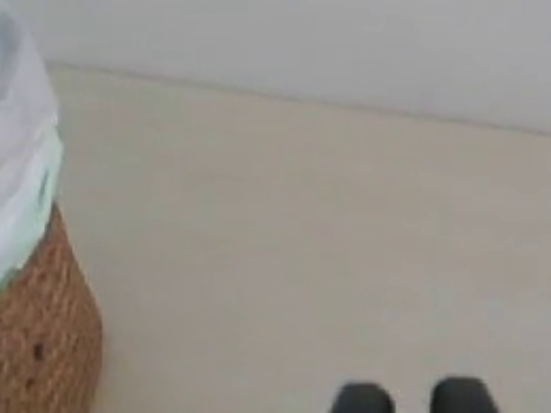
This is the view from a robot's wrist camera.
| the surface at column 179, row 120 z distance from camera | 86.9 centimeters |
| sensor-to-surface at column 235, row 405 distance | 65.2 centimeters |
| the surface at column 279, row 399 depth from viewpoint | 65.0 centimeters |
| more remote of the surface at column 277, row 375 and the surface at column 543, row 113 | the surface at column 543, row 113 |
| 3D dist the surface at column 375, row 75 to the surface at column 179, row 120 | 17.1 centimeters |
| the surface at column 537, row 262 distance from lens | 69.6 centimeters |
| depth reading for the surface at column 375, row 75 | 79.9 centimeters |
